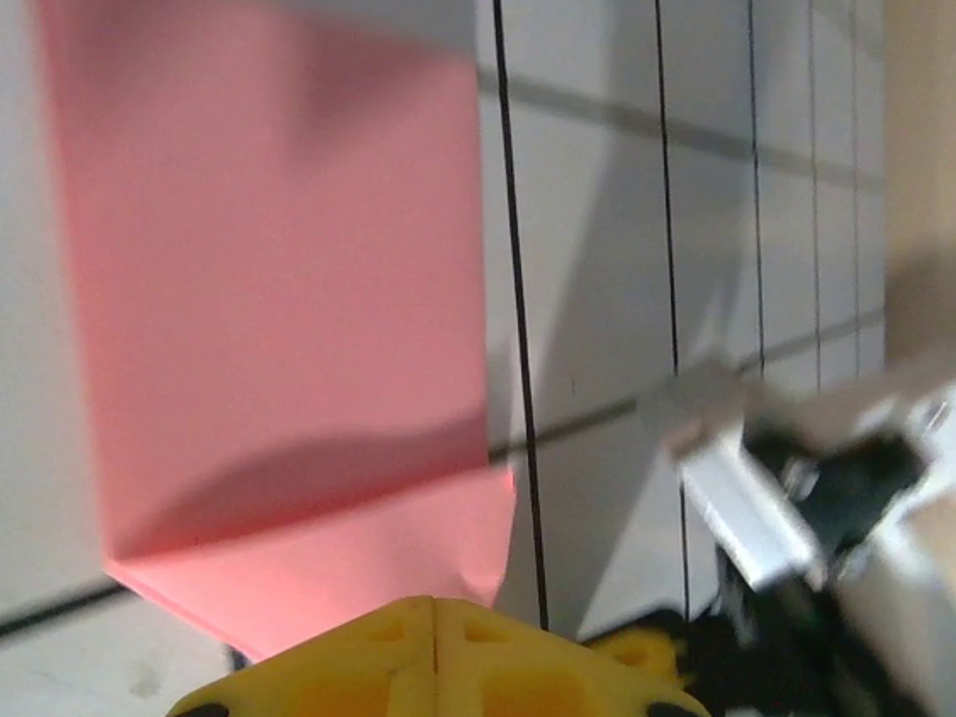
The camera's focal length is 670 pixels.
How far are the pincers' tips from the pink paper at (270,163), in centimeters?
Something like 9.3 centimeters.
